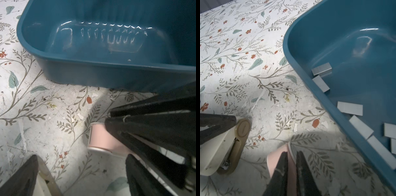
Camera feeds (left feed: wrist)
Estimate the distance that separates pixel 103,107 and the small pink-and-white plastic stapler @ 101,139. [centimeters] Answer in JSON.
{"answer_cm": 5.4}

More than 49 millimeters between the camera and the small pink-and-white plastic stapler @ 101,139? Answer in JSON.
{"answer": true}

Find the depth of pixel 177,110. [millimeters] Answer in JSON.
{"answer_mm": 90}

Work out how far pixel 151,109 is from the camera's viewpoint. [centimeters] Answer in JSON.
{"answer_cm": 9.7}

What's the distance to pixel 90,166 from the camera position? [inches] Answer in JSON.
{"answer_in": 4.9}

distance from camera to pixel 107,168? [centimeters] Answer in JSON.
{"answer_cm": 12.7}

